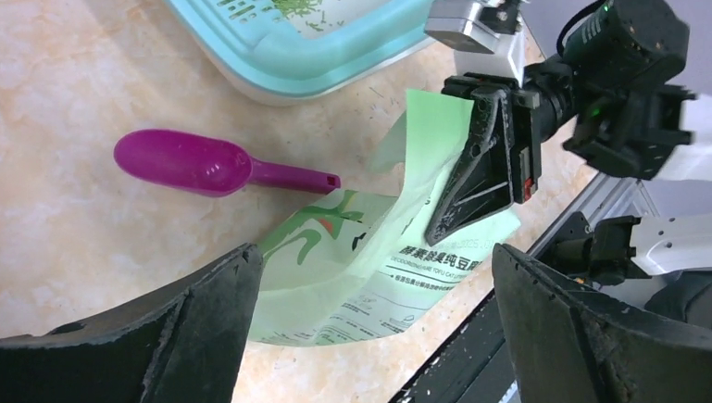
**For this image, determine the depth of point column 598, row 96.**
Approximately 31.0 cm.

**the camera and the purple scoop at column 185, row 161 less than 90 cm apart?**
Yes.

